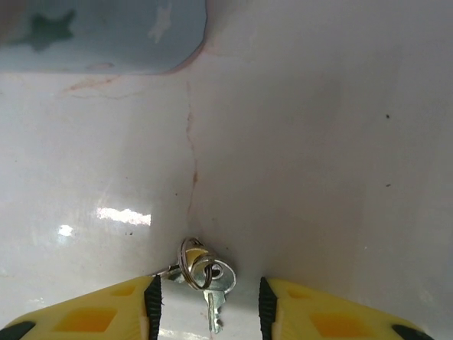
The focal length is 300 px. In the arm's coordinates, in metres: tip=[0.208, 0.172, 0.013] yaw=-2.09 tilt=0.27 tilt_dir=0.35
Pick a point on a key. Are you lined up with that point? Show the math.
Key: at (213, 282)
Going straight down, the gripper lands at: (211, 290)
Error right in the picture ≈ 0.001 m
Error up in the picture ≈ 0.003 m
Picture right, in the arm's axes = (cos(yaw), sin(yaw)) = (cos(-2.09), sin(-2.09)) = (-0.496, -0.868)
Picture up, in the arm's axes = (-sin(yaw), cos(yaw)) = (0.868, -0.496)
Move = error right * picture right + error up * picture up = 0.001 * (-0.496, -0.868) + 0.003 * (0.868, -0.496) = (0.002, -0.002) m
Target = tip + move = (0.208, 0.172) + (0.002, -0.002) = (0.210, 0.170) m
Distance to move = sqrt(0.002^2 + (-0.002)^2) = 0.003 m
Lined up (within 0.02 m)? 0.003 < 0.02, so yes
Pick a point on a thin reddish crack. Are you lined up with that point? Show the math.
Thin reddish crack: at (191, 146)
Going straight down, the gripper lands at: (211, 290)
Error right in the picture ≈ -0.006 m
Error up in the picture ≈ 0.045 m
Picture right, in the arm's axes = (cos(yaw), sin(yaw)) = (cos(-2.09), sin(-2.09)) = (-0.496, -0.868)
Picture up, in the arm's axes = (-sin(yaw), cos(yaw)) = (0.868, -0.496)
Move = error right * picture right + error up * picture up = -0.006 * (-0.496, -0.868) + 0.045 * (0.868, -0.496) = (0.042, -0.017) m
Target = tip + move = (0.208, 0.172) + (0.042, -0.017) = (0.250, 0.155) m
Distance to move = sqrt(0.042^2 + (-0.017)^2) = 0.045 m
Lined up (within 0.02 m)? 0.045 >= 0.02, so no
